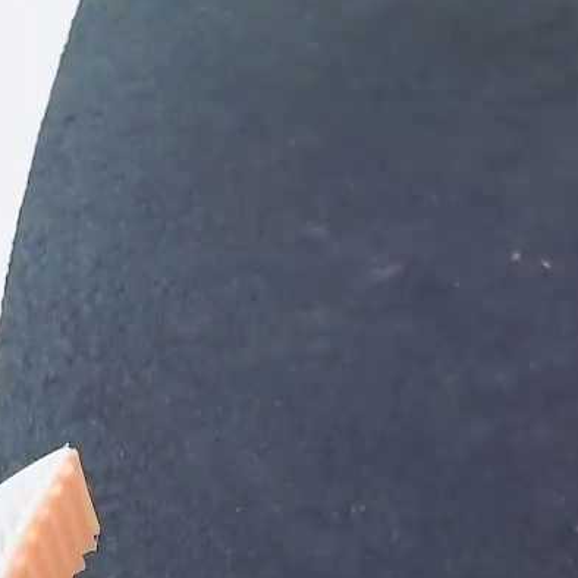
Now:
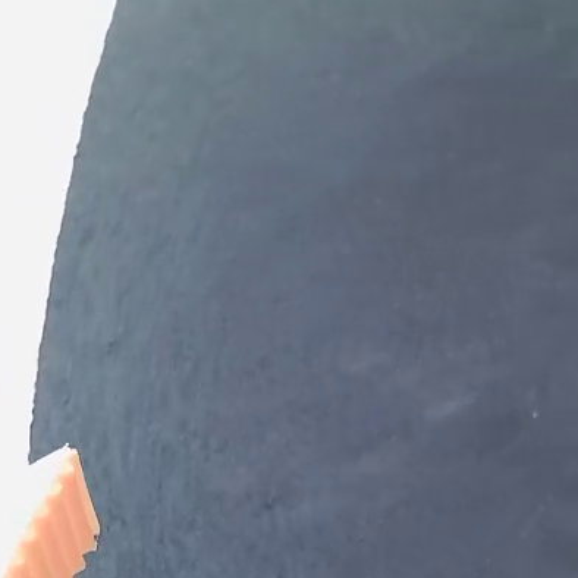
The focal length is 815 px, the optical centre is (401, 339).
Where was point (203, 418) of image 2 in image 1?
[164, 272]
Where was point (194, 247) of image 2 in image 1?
[166, 132]
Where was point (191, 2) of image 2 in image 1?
out of view
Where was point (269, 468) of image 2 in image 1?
[220, 316]
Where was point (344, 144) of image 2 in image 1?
[305, 57]
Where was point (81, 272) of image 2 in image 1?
[62, 149]
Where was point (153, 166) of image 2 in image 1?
[134, 65]
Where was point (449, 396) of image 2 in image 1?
[382, 264]
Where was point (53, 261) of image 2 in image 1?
[36, 140]
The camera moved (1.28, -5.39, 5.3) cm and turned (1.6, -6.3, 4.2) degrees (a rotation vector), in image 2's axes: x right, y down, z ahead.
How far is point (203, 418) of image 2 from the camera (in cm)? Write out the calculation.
Same point in image 1: (164, 272)
Lens distortion: too large to triangulate
Estimated depth ≈ 37.8 cm
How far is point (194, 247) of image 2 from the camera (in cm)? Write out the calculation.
Same point in image 1: (166, 132)
Lens distortion: too large to triangulate
Estimated depth ≈ 42.5 cm
